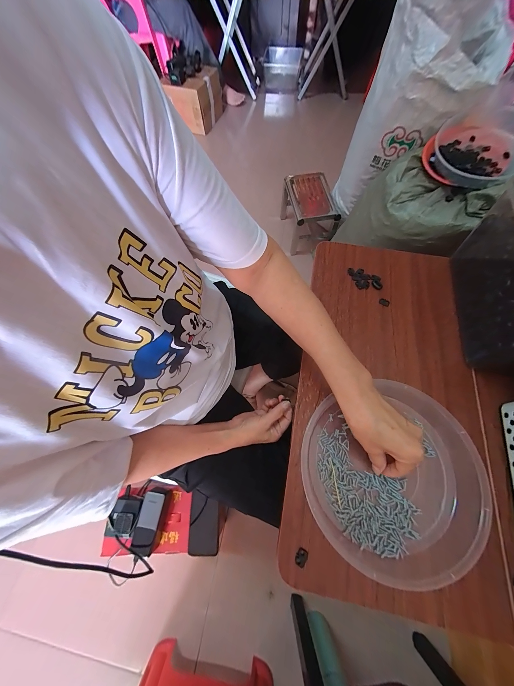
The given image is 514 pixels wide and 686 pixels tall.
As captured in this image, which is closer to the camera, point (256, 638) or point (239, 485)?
point (239, 485)

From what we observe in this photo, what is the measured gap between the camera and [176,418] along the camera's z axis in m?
0.386

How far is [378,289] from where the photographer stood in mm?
439

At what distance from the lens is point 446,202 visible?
0.581 metres

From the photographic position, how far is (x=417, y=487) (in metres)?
0.315

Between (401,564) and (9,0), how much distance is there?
0.561m

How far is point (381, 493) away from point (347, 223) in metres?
0.854

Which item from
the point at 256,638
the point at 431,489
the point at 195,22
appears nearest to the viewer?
the point at 431,489

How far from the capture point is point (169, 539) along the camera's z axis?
0.567 meters

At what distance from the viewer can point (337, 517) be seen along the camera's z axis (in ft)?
0.987

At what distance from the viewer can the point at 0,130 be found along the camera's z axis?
0.118m

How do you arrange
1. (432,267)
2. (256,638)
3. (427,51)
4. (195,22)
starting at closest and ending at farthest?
(432,267), (427,51), (256,638), (195,22)

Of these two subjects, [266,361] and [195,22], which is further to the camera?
[195,22]

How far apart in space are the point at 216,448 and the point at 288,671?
763mm

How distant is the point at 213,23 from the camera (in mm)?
1507

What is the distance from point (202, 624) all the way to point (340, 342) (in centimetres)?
100.1

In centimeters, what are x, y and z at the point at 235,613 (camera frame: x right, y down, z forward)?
(-7.0, 86.7, 71.3)

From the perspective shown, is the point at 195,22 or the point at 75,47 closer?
the point at 75,47

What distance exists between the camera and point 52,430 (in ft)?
0.586

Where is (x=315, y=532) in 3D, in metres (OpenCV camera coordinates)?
(0.078, 0.251, 0.294)

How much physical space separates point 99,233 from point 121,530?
2.202 feet

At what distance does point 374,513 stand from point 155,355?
35.2cm

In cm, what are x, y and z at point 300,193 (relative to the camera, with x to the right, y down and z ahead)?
(21.0, -72.6, 107.6)
